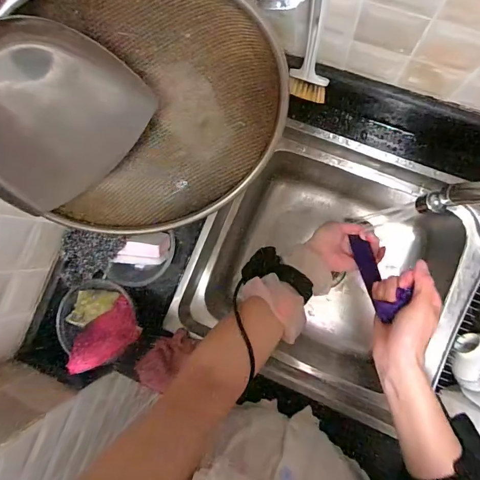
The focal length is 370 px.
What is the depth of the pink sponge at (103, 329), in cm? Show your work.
Endpoints: (68, 372), (134, 310)
Actual size: about 14.1 cm
Size in pixels = sqrt((134 - 68)^2 + (372 - 310)^2) = 91 px
Distance from the camera = focal length * actual size / size in pixels = 370 * 14.1 / 91 = 57.3 cm
